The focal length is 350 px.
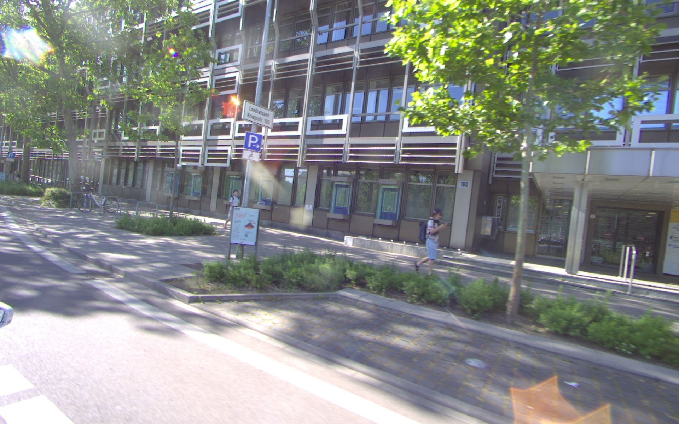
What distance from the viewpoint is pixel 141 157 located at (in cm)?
2439

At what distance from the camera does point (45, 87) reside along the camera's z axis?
82.3 feet

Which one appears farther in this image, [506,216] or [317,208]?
[317,208]

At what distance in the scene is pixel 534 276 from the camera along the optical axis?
1009cm

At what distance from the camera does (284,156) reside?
1869cm

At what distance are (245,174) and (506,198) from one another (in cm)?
1394

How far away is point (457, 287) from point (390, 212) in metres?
8.86

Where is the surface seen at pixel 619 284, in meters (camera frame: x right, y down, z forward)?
(7.24, 1.60, 9.09)

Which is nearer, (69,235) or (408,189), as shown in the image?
(69,235)

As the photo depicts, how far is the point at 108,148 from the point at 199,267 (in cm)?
2599

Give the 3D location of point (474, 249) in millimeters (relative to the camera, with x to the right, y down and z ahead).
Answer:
(5133, 1036, 13462)

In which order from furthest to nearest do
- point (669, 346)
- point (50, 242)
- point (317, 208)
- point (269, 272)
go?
point (317, 208) > point (50, 242) > point (269, 272) > point (669, 346)

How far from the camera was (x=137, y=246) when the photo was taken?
29.3 ft

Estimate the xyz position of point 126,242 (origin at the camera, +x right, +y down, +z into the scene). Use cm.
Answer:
(-581, 54, 944)

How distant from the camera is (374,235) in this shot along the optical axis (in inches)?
616

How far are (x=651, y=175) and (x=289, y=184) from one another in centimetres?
1456

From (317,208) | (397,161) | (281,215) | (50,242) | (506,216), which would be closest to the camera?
(50,242)

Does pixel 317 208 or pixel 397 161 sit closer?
pixel 397 161

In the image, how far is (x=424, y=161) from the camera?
573 inches

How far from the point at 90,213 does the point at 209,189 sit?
277 inches

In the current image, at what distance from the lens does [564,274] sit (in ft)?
32.1

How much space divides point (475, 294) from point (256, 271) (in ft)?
13.8

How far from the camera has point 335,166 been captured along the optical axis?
55.9 ft
